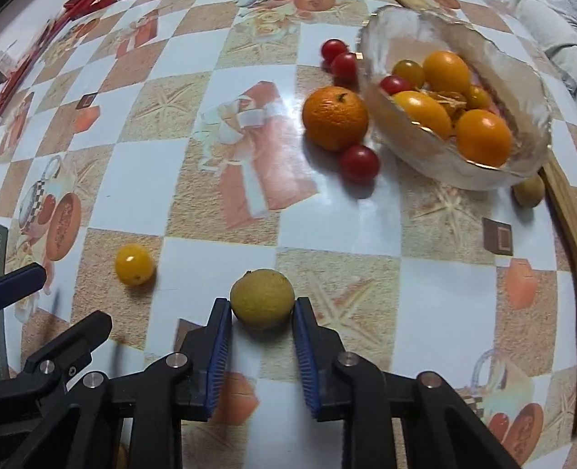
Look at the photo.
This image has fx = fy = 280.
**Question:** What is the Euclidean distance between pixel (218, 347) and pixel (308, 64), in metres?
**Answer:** 0.187 m

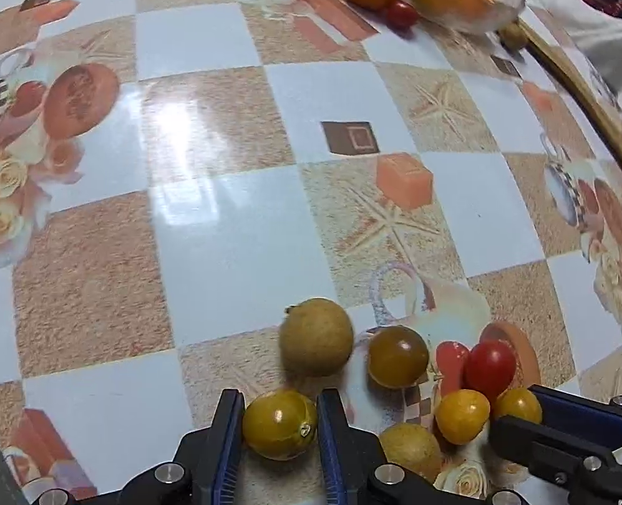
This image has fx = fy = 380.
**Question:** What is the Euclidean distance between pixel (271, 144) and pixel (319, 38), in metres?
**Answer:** 0.090 m

